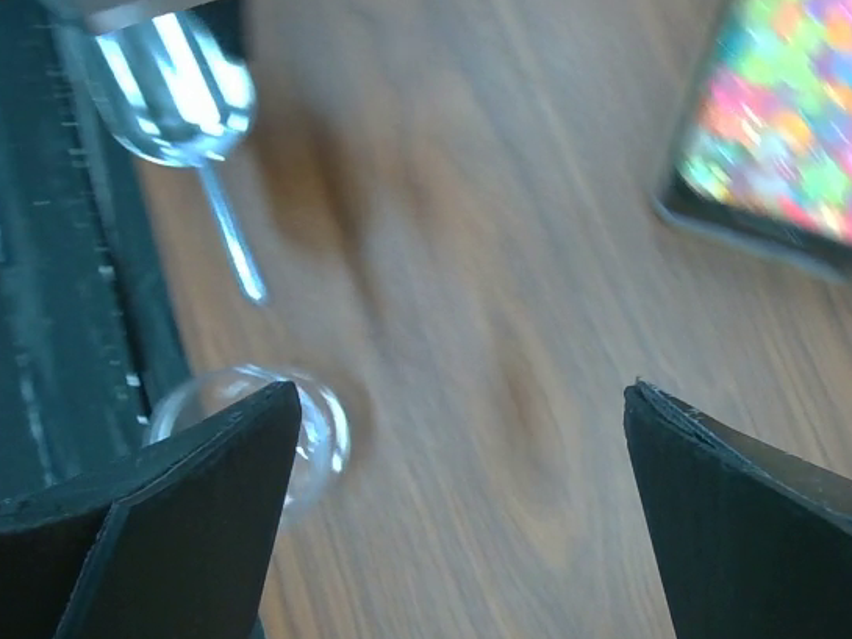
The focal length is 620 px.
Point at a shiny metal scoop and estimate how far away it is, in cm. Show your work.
Location: (175, 100)
Endpoints: (164, 165), (253, 91)
Size in pixels = √((253 − 164)² + (165 − 91)²) = 116 px
Real size ≈ 4.9 cm
Distance from the camera = focal length × real size ÷ size in pixels = 620 × 4.9 ÷ 116 = 26.2 cm
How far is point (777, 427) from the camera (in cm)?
31.9
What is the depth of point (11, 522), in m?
0.061
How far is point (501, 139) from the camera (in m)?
0.342
